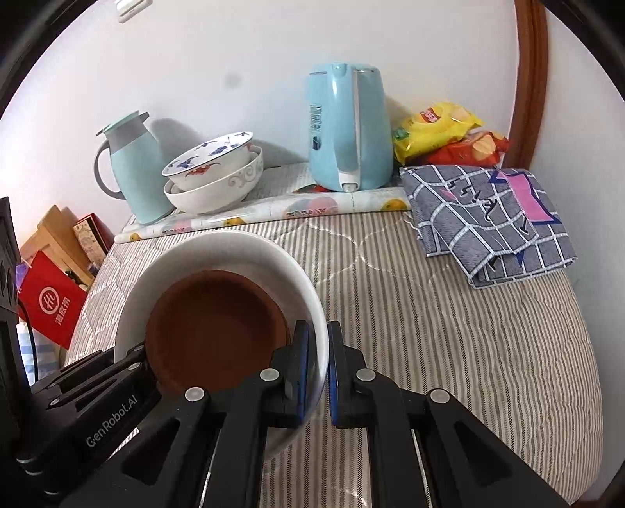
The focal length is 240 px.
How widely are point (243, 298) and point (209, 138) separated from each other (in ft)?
1.517

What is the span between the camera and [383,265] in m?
0.286

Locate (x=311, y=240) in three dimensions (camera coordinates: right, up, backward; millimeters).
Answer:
(-8, 35, -326)

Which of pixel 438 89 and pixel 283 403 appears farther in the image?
pixel 438 89

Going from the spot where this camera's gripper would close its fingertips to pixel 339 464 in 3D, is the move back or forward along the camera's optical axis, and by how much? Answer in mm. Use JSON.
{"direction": "forward", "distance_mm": 28}

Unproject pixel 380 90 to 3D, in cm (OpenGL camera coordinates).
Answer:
(9.0, 25.3, -27.0)

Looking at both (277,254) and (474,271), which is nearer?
(277,254)

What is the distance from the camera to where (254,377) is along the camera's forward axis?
75mm

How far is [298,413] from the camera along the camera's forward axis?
65mm

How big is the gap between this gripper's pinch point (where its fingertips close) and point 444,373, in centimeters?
15.6

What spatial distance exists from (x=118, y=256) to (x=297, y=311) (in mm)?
493

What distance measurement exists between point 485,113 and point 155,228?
28.69 inches

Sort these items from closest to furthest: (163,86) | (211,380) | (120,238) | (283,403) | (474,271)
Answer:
1. (283,403)
2. (211,380)
3. (474,271)
4. (163,86)
5. (120,238)

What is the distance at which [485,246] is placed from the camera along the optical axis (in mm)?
203

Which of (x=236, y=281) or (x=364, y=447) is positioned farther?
(x=364, y=447)

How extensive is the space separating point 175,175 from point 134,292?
278mm

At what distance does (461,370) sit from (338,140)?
28.4 cm

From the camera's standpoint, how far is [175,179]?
12.63 inches

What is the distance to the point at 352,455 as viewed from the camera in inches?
6.38

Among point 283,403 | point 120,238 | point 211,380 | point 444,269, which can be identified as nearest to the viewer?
point 283,403

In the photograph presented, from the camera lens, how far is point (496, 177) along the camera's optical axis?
26.0 centimetres

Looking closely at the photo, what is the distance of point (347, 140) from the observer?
0.250m

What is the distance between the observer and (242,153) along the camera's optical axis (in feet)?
1.119

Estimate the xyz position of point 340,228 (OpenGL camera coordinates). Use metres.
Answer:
(0.032, 0.054, -0.334)

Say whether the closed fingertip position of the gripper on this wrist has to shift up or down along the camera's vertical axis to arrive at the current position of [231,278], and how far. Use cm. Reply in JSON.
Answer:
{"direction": "up", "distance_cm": 3.0}

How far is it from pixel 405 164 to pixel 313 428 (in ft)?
1.338

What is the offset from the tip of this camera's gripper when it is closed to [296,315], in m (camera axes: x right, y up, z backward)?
(-0.011, 0.012, 0.013)
